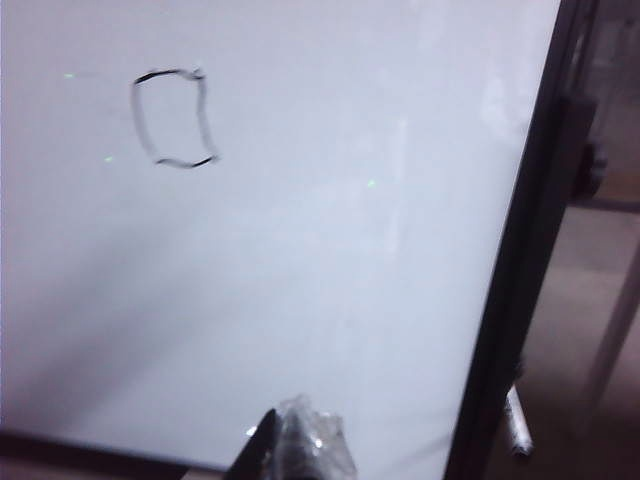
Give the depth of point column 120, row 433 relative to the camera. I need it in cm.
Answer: ~56.0cm
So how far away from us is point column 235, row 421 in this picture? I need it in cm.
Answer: ~52.0cm
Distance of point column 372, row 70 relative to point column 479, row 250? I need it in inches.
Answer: ~6.7in
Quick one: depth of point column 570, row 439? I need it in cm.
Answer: ~142.8cm
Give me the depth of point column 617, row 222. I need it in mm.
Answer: ~2809mm
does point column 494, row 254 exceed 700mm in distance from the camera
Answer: nope
